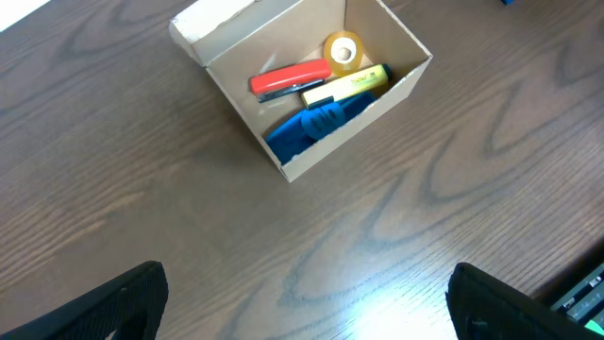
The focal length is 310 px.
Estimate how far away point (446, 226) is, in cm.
36.4
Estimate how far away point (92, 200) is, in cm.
39.6
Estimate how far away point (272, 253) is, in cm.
37.0
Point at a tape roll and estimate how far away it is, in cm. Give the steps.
Pixel: (343, 51)
Endpoints: (324, 53), (362, 53)
Span in pixels = 362 − 324 = 38 px
Physical span ≈ 5.0 cm
Distance = focal length × physical span / span in pixels = 310 × 5.0 / 38 = 40.8 cm
